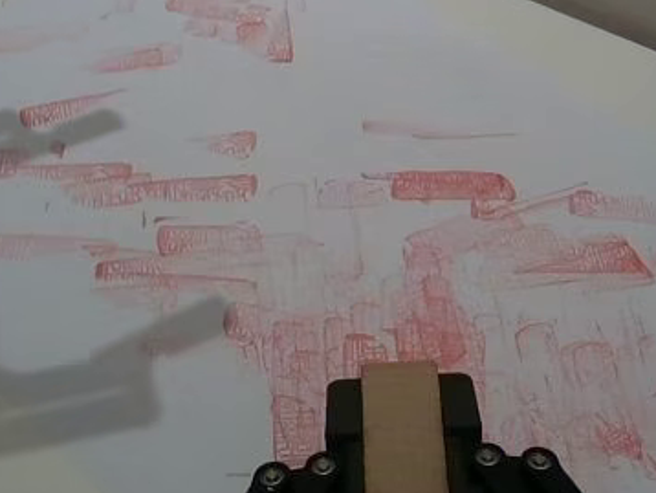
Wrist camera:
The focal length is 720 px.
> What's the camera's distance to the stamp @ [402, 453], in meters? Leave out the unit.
0.148
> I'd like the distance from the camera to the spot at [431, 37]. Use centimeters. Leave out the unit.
29.0
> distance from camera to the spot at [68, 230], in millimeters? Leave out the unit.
229
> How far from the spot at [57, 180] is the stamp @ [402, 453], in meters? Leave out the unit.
0.152
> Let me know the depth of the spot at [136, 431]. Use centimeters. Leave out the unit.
19.5
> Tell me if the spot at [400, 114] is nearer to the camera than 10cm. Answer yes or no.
no
